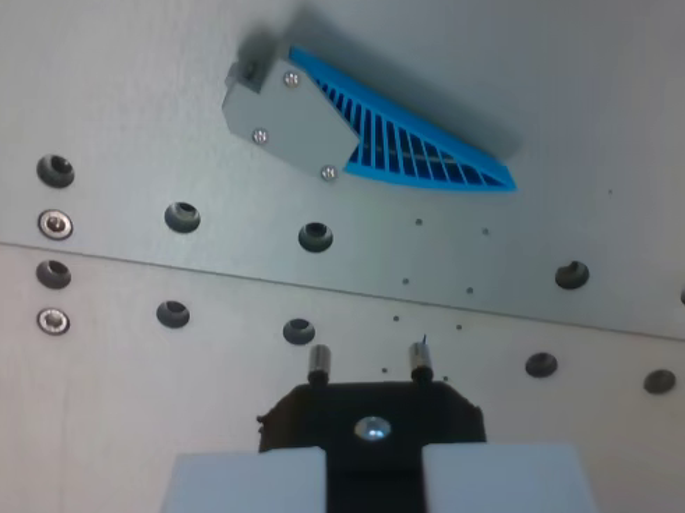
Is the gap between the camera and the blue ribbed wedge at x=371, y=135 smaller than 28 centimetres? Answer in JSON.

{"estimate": false}

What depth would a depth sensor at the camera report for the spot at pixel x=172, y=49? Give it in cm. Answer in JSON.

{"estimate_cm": 39.8}

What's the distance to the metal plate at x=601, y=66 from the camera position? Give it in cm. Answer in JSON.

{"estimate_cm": 40.0}

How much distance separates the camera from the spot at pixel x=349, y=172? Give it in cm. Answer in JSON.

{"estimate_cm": 39.0}

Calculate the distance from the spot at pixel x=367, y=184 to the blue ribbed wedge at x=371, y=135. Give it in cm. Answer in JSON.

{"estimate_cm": 4.9}

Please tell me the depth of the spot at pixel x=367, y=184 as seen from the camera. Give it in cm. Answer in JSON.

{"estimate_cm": 42.9}

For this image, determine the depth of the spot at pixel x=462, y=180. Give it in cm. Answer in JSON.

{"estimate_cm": 39.7}

